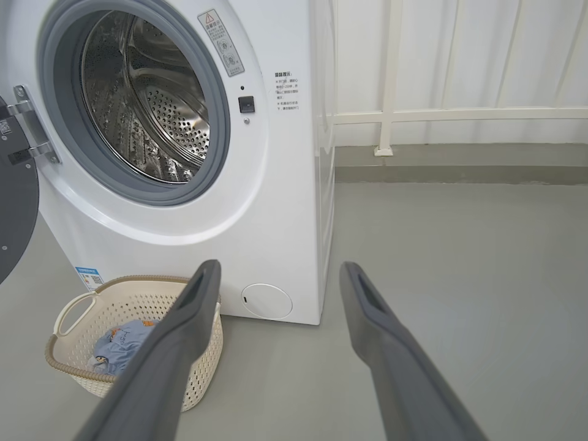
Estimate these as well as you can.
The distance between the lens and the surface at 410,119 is 121.0 cm.
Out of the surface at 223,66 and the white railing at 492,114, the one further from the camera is the white railing at 492,114.
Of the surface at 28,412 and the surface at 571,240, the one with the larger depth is the surface at 571,240.
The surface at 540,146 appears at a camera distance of 123.9 cm.
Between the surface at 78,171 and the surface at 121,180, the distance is 8.1 cm.
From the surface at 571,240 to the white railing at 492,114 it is 53.0 cm.
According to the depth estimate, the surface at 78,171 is 53.7 cm from the camera.
